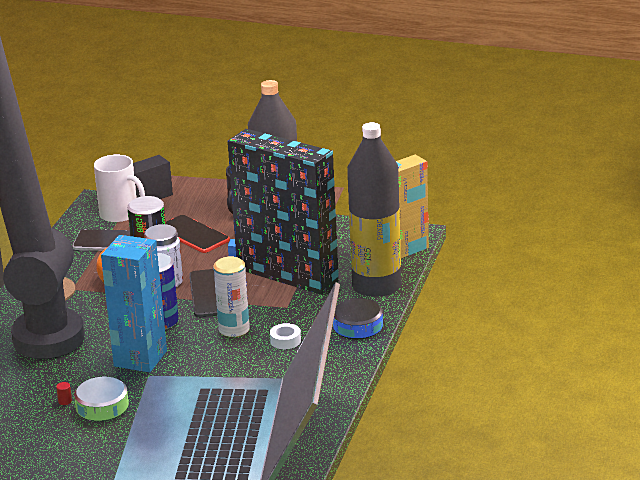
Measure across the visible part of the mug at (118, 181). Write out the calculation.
Real span ≈ 12.6 cm
Endpoints: (116, 155), (123, 220)
Apparent span = √((123 − 116)² + (220 − 155)²) = 65 px
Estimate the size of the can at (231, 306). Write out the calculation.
Real span ≈ 14.2 cm
Endpoints: (228, 257), (234, 337)
Apparent span = √((234 − 228)² + (337 − 257)²) = 80 px
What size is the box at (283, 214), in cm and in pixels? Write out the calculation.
Real span ≈ 26.8 cm
Endpoints: (280, 137), (286, 283)
Apparent span = √((286 − 280)² + (283 − 137)²) = 146 px
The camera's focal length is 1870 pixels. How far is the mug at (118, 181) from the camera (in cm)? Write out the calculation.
Distance from the camera = focal length × real span / apparent span = 1870 × 12.6 / 65 = 362.5 cm
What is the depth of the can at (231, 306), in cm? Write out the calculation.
Distance from the camera = focal length × real span / apparent span = 1870 × 14.2 / 80 = 331.9 cm
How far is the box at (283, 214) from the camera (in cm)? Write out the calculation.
Distance from the camera = focal length × real span / apparent span = 1870 × 26.8 / 146 = 343.3 cm
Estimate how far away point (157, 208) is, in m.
3.352
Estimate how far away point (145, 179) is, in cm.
360.3
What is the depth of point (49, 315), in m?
3.140
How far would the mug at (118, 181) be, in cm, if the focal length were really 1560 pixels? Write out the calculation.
Distance from the camera = focal length × real span / apparent span = 1560 × 12.6 / 65 = 302.4 cm
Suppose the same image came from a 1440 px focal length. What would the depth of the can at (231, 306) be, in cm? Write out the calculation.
Distance from the camera = focal length × real span / apparent span = 1440 × 14.2 / 80 = 255.6 cm
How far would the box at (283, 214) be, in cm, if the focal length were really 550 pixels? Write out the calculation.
Distance from the camera = focal length × real span / apparent span = 550 × 26.8 / 146 = 101.0 cm
